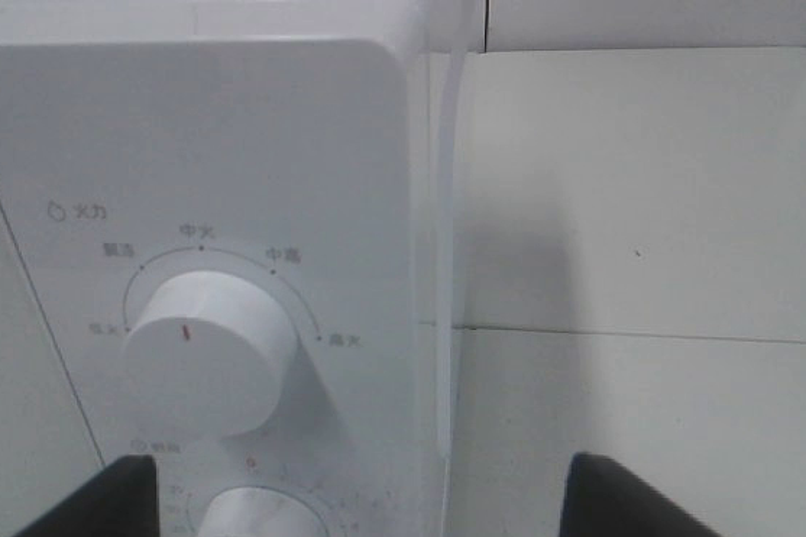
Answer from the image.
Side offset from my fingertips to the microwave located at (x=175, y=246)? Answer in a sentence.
Seen from the wrist camera, the microwave located at (x=175, y=246) is offset from the fingertips by 4.0 centimeters left.
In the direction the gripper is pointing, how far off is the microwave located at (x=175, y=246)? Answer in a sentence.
Looking down the gripper's axis, the fingertips are behind the microwave located at (x=175, y=246) by 5.7 centimeters.
